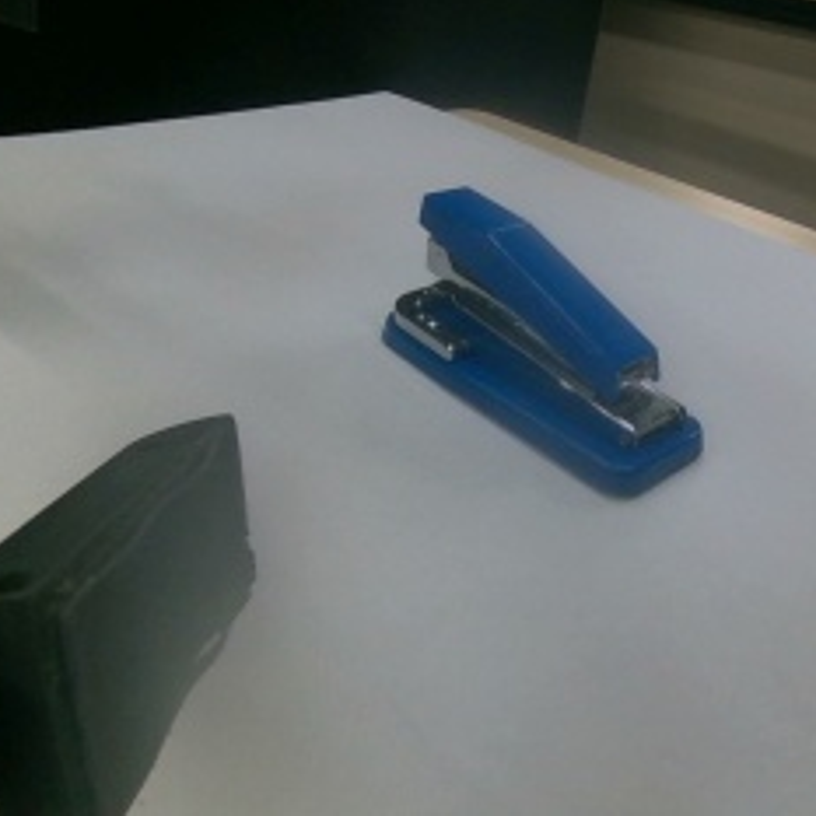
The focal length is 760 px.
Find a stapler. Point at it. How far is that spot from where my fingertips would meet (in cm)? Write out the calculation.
Where the fingertips would meet: at (580, 439), depth ≈ 11.2 cm
Stapler: at (513, 334), depth ≈ 28.2 cm
Forward = object depth - fingertip depth = 28.2 - 11.2 = 17.0 cm
Right of the fingertips ≈ -1.2 cm
Down from the fingertips ≈ -2.9 cm
Total distance = sqrt(forward^2 + right^2 + down^2) = sqrt(17.0^2 + (-1.2)^2 + (-2.9)^2) = 17.3 cm
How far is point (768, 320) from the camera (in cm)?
36.3
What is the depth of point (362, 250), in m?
0.387
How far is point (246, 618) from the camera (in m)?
0.193
